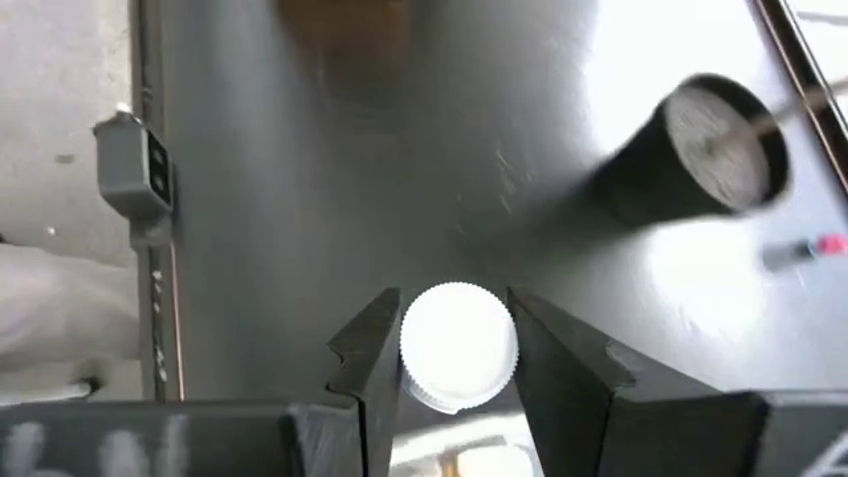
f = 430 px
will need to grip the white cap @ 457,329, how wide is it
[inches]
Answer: 1.0 inches
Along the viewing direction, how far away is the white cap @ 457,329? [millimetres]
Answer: The depth is 88 millimetres.
